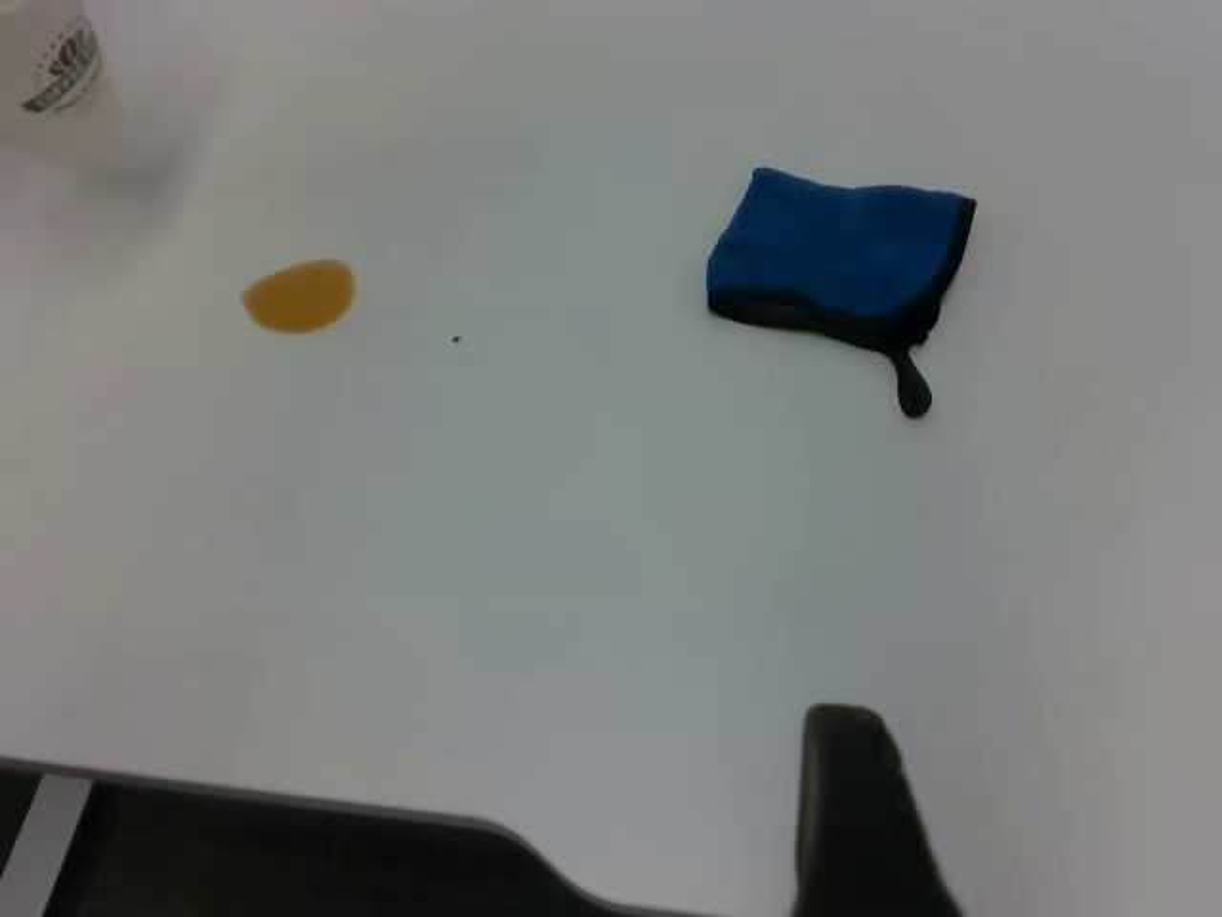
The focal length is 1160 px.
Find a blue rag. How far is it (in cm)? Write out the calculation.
Position in the image: (854, 266)
Opposite edges: (712, 254), (939, 306)
Size in the image = √((939 − 712)² + (306 − 254)²) = 233 px
Physical size ≈ 11.7 cm
Distance from the camera = focal length × physical size / size in the image = 1160 × 11.7 / 233 = 58.2 cm
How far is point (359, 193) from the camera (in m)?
0.663
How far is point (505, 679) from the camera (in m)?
0.501
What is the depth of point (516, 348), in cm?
59.7
